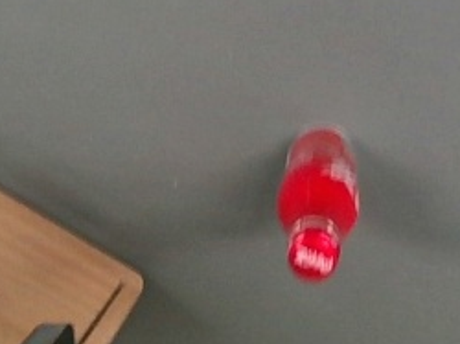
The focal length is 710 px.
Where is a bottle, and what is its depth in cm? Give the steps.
Position in the image: (319, 186)
Opposite edges: (278, 204), (357, 204)
Span in the image = 357 − 278 = 79 px
True span ≈ 4.7 cm
Depth = focal length × true span ÷ span in the image = 710 × 4.7 ÷ 79 = 42.2 cm
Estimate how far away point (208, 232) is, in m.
0.56
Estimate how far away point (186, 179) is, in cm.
55.3
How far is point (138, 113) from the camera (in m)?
0.54
